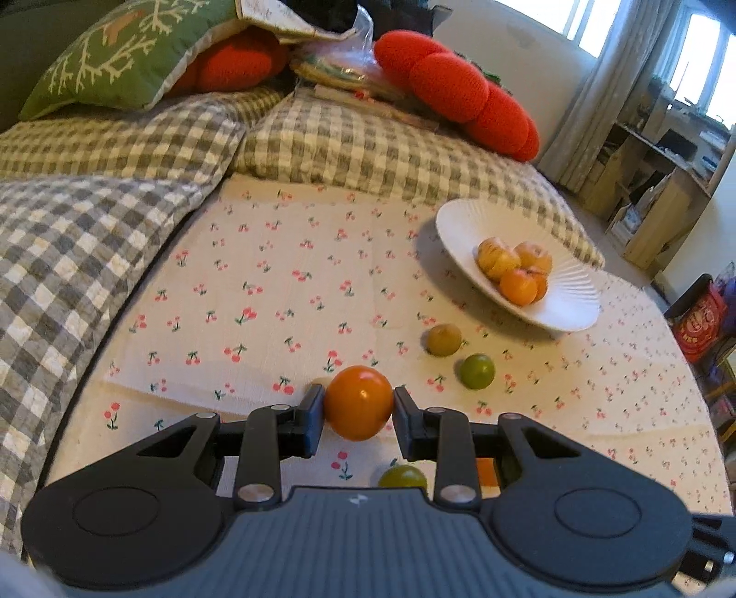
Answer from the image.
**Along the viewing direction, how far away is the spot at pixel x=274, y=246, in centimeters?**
32.1 cm or so.

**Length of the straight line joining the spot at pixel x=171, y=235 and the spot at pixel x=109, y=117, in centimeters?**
Around 26.1 cm, point to point.

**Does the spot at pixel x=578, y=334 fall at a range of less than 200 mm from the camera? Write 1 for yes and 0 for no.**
0

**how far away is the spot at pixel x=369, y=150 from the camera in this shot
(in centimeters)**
Estimated at 39.9 cm.

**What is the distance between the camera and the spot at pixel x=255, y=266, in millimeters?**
296 mm, roughly.

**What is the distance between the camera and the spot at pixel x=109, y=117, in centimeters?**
Looks like 32.5 cm.

